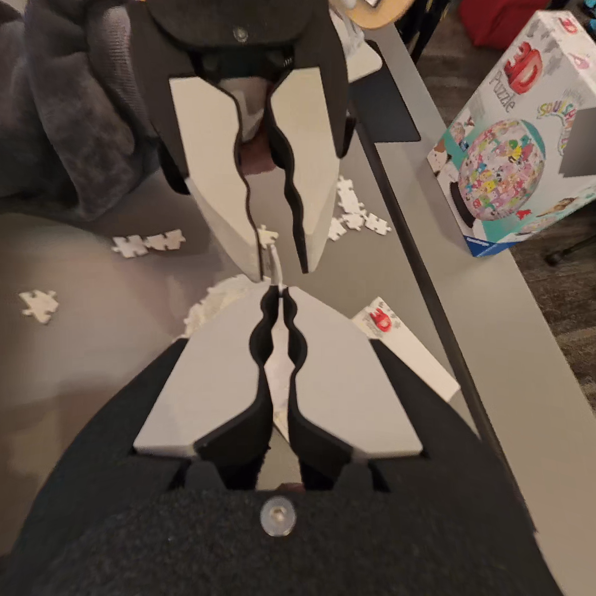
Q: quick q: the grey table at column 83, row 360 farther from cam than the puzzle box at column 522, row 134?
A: no
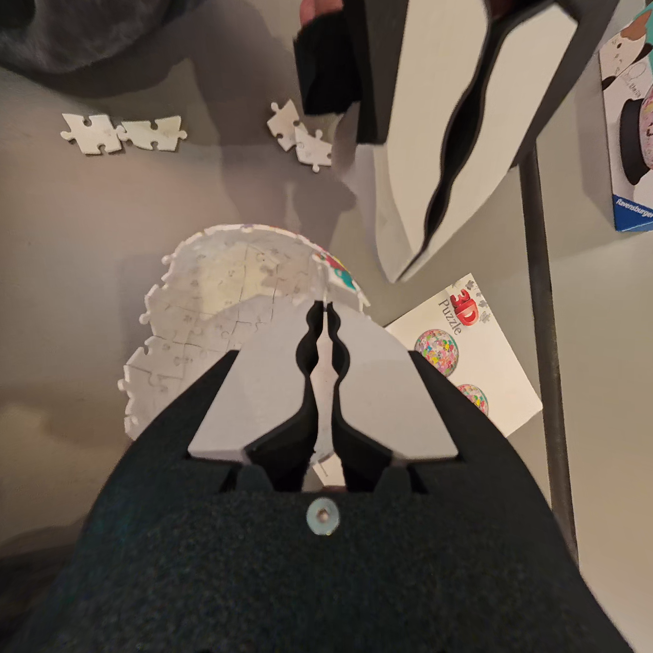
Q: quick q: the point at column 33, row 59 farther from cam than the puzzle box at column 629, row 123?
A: no
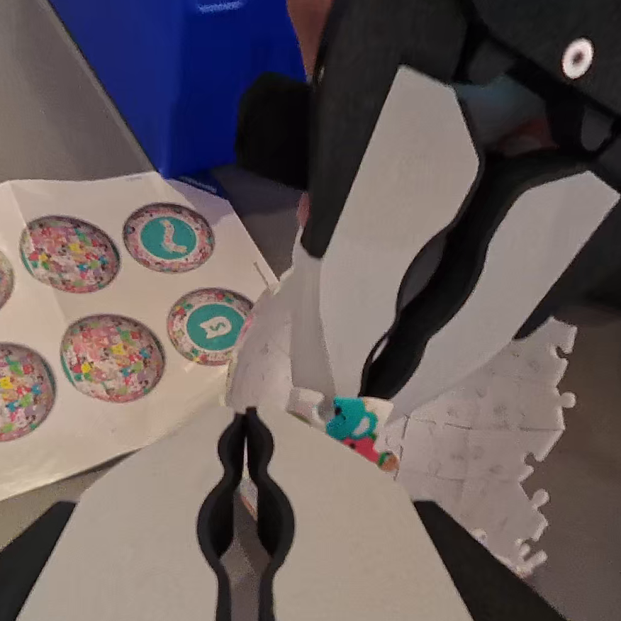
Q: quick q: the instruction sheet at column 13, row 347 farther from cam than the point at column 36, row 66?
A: no
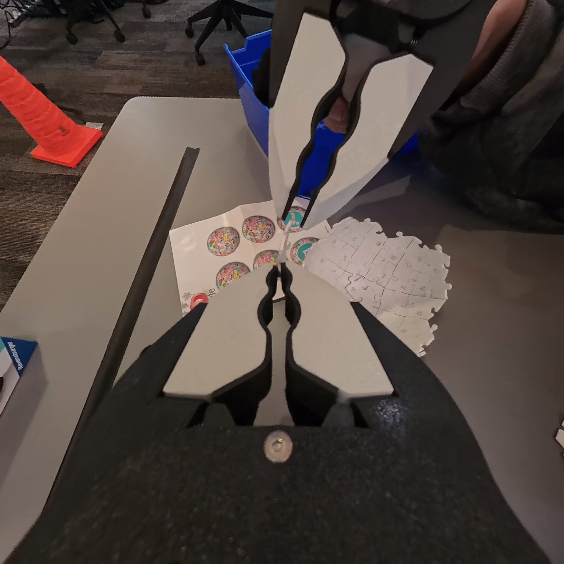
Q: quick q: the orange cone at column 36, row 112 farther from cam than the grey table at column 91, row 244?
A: yes
